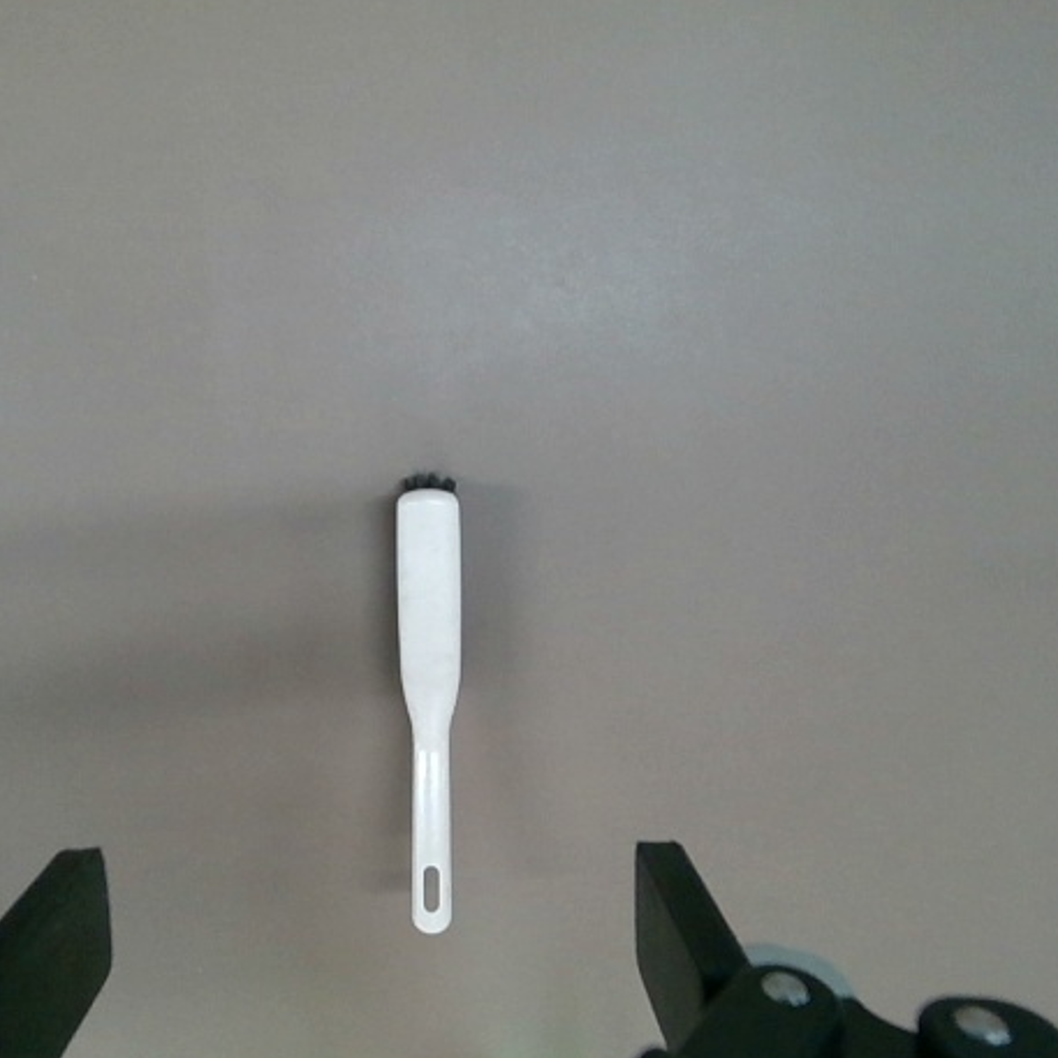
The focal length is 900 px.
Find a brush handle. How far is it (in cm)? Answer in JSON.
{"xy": [434, 760], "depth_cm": 56.4}
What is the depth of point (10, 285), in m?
0.56
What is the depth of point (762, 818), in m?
0.63
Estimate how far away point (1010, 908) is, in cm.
64.8
